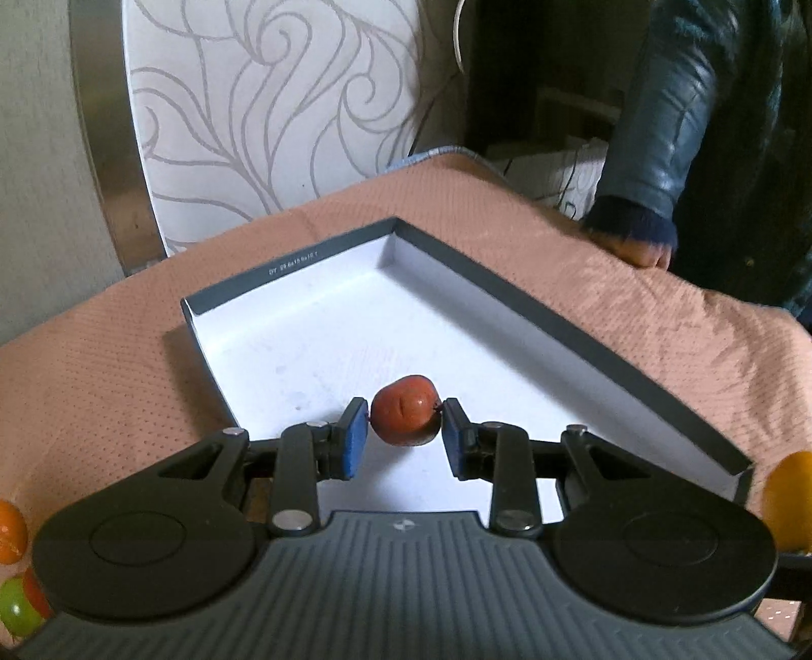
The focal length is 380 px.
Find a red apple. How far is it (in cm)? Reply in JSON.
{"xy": [404, 413], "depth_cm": 14.3}
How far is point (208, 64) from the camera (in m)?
0.325
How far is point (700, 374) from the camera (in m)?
0.229
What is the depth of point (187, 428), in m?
0.185
